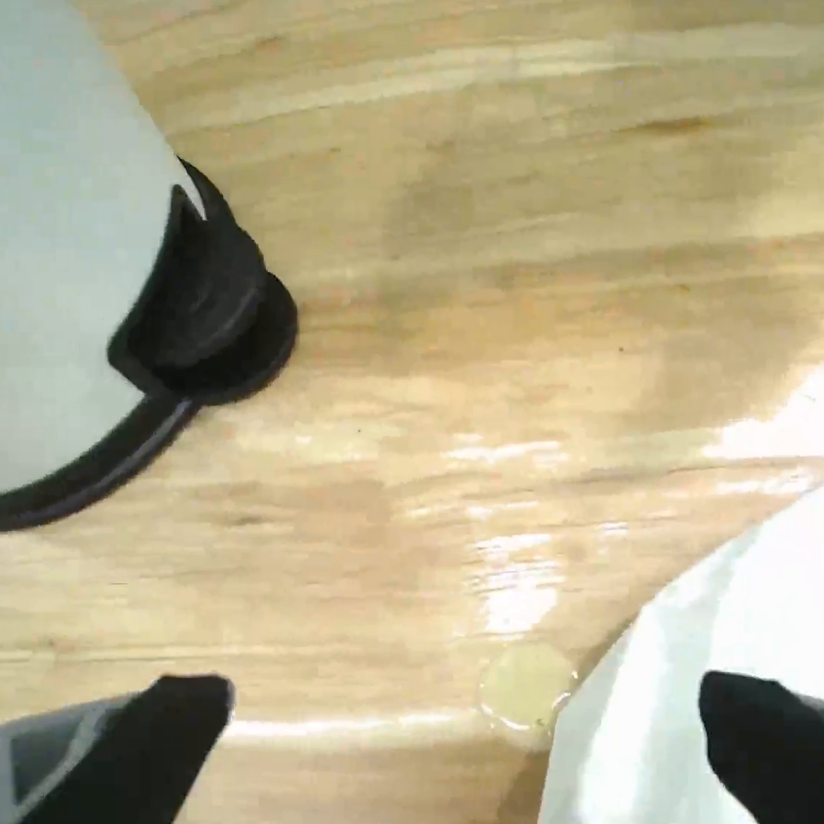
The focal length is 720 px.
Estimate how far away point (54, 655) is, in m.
0.247
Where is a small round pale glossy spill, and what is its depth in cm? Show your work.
Pixel: (529, 681)
Opposite edges: (505, 728), (546, 644)
Apparent size = sqrt((546 - 505)^2 + (728 - 644)^2) = 93 px
True size ≈ 2.9 cm
Distance = focal length * true size / apparent size = 720 * 2.9 / 93 = 22.5 cm
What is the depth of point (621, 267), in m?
0.269
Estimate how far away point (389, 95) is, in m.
0.310
